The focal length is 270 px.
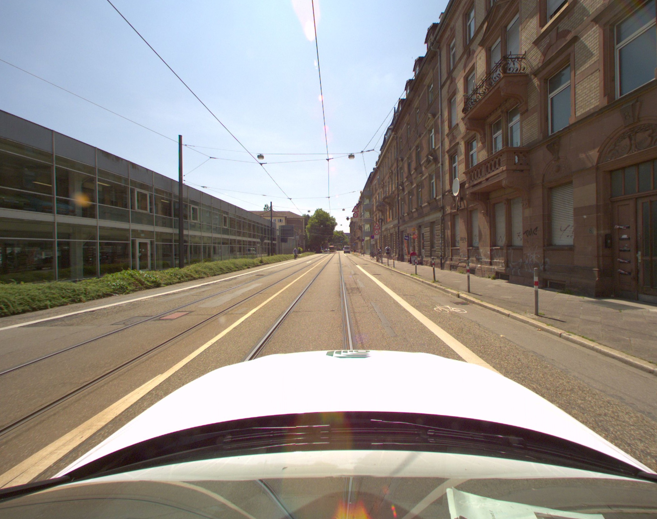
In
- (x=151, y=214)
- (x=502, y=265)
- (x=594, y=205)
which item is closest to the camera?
(x=594, y=205)

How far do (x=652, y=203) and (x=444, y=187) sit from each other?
37.6 feet

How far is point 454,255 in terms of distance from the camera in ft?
51.3

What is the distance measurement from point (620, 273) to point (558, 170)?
3389mm

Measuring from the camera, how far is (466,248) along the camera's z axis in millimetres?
14087

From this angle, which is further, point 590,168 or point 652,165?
point 590,168

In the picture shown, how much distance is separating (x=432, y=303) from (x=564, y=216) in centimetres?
524

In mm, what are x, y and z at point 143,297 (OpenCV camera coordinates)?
(-6042, 1213, 9260)

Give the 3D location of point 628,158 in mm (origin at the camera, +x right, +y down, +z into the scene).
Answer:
(7144, -2366, 5857)

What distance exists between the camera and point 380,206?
38.3m

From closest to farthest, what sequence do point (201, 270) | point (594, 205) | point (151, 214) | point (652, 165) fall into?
point (652, 165) → point (594, 205) → point (201, 270) → point (151, 214)

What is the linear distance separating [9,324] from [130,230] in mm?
12877

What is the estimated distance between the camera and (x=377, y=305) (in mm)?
7060

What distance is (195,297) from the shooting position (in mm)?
8720

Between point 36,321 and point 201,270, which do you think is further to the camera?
point 201,270

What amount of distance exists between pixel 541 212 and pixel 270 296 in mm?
9440

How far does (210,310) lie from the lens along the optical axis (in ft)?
22.8

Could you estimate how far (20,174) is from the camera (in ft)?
49.8

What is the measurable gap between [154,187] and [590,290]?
24.6 m

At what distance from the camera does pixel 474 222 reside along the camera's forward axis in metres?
13.6

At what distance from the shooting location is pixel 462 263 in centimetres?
1441

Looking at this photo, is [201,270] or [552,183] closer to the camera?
[552,183]

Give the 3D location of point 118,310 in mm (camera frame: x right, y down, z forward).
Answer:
(-5310, 1271, 7240)
